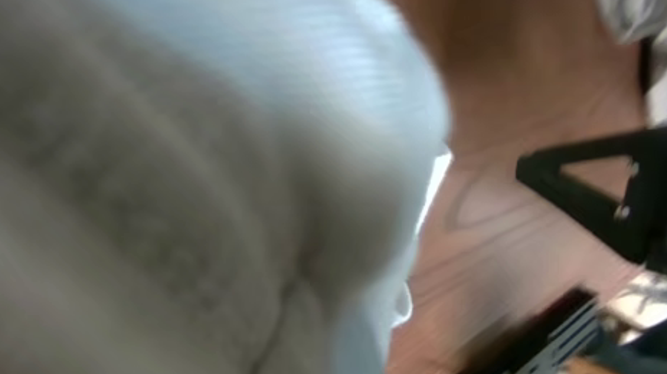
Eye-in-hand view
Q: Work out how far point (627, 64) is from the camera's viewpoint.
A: 532 mm
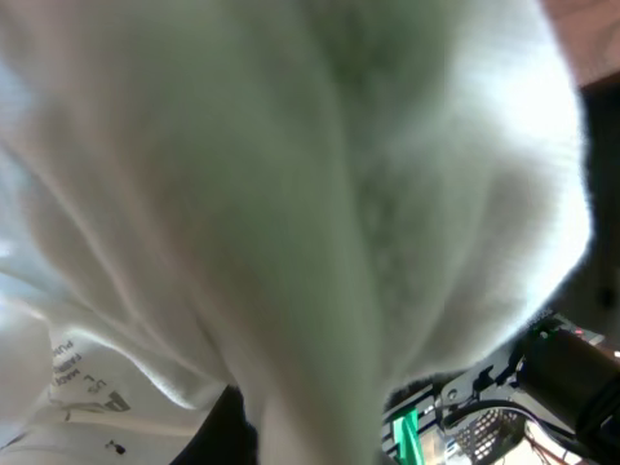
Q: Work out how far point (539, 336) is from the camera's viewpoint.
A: 351 mm
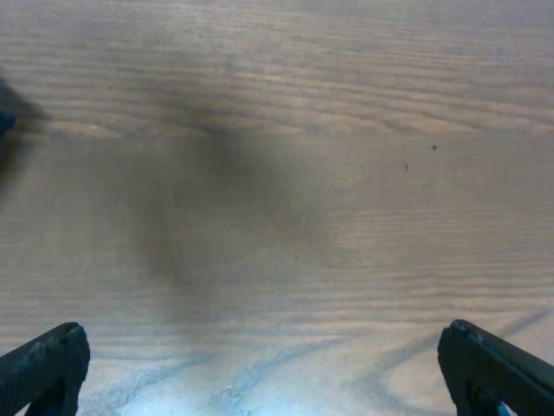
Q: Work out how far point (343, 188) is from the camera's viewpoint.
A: 339 mm
